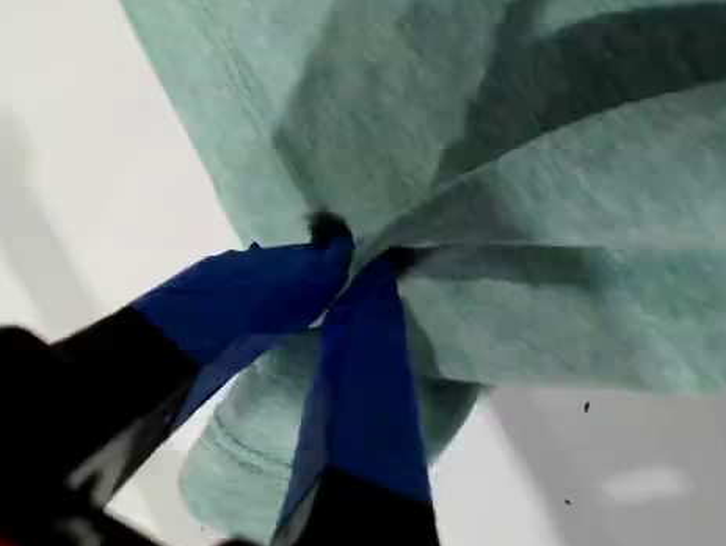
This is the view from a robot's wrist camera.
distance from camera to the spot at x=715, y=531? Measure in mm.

165 millimeters

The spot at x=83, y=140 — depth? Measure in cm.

22.0 centimeters

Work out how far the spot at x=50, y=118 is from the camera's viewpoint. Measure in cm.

22.2 centimeters

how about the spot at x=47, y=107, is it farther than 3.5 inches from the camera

yes

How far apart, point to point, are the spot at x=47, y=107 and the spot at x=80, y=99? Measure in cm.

1.4 centimeters

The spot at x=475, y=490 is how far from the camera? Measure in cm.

19.2 centimeters

